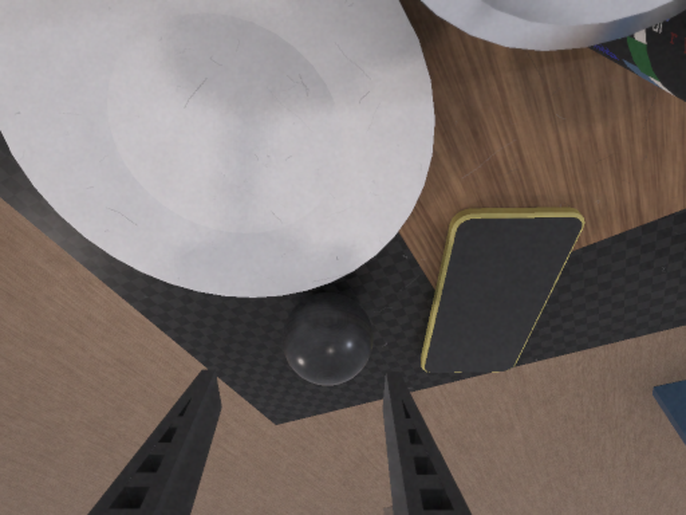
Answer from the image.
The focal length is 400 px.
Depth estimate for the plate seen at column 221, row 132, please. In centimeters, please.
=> 18.4 centimeters
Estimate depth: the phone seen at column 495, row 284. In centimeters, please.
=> 24.7 centimeters
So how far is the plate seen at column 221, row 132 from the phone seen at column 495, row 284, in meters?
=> 0.179 meters
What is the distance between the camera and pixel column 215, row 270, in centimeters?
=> 23.0 centimeters
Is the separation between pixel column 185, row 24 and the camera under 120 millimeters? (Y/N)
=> N
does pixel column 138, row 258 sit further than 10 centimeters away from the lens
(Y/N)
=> Y
